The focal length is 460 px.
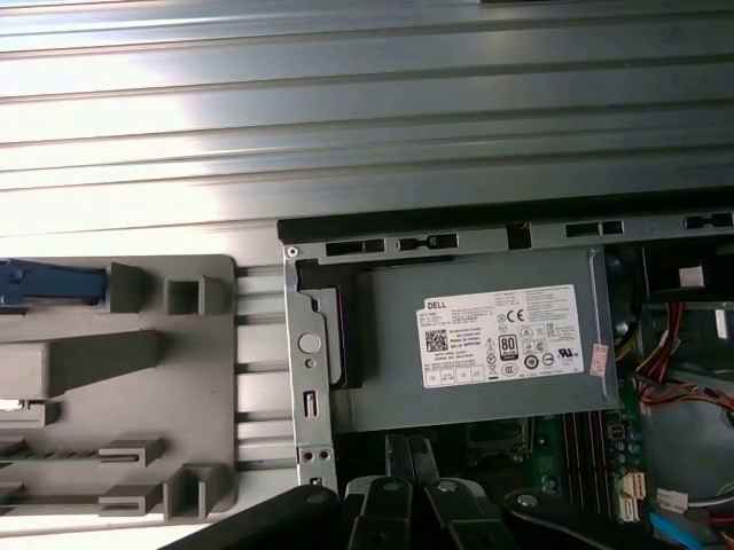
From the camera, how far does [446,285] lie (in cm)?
21.8

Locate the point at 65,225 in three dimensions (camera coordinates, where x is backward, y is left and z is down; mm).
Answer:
(-376, 252, -47)

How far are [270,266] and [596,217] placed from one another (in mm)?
250

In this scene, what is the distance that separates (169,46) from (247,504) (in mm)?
389

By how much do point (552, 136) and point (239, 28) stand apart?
281 millimetres

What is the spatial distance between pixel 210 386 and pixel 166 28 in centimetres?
30.5

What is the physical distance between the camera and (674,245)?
22.0 cm

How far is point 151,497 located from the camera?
34.6 cm

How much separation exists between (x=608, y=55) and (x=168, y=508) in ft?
1.65

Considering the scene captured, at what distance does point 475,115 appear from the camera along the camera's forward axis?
38.0 centimetres

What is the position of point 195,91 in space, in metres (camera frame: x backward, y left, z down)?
(-0.381, 0.145, -0.160)

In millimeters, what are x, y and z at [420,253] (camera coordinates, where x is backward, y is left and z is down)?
(-209, -25, -12)

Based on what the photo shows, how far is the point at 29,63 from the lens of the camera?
381 millimetres

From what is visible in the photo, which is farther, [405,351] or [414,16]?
[414,16]

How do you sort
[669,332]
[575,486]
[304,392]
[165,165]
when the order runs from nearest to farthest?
[304,392] < [669,332] < [575,486] < [165,165]

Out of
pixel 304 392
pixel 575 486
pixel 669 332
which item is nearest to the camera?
pixel 304 392

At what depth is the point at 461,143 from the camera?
0.38 m

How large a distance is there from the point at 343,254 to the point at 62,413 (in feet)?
1.00

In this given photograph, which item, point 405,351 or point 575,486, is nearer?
point 405,351

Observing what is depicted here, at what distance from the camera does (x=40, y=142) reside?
37.9cm

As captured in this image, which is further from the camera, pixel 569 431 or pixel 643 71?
pixel 643 71

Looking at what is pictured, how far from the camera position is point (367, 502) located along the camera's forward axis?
10.8cm

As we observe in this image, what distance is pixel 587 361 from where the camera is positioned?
0.22 m
